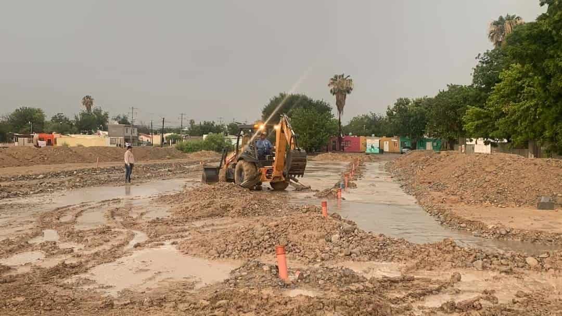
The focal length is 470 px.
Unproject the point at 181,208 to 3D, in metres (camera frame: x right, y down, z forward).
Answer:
(-2.74, 1.39, 12.99)

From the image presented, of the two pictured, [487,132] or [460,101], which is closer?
[487,132]

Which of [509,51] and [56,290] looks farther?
[509,51]

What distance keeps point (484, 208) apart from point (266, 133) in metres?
8.19

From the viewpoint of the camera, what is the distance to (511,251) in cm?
890

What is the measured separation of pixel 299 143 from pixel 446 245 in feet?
197

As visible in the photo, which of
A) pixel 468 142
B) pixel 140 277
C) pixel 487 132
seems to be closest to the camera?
pixel 140 277

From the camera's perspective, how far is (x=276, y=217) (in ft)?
38.0

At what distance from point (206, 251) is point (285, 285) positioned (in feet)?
8.39

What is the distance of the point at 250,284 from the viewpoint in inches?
246

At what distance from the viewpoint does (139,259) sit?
788 centimetres

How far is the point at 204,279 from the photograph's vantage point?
6.77 meters

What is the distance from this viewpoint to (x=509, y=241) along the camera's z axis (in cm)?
986

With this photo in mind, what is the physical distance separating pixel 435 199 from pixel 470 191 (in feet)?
6.81

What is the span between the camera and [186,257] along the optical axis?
8086 millimetres

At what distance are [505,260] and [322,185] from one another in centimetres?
1595

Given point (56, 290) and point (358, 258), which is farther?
point (358, 258)

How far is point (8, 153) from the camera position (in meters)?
37.8

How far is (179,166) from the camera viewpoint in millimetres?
40500

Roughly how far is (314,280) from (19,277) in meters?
4.17

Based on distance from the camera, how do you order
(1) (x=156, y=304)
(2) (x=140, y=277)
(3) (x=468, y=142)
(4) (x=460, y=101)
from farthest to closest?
(3) (x=468, y=142) > (4) (x=460, y=101) > (2) (x=140, y=277) > (1) (x=156, y=304)

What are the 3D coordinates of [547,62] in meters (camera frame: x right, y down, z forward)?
(8.44, -3.04, 14.88)

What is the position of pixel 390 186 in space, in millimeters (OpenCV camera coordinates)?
(5395, 1422, 23141)
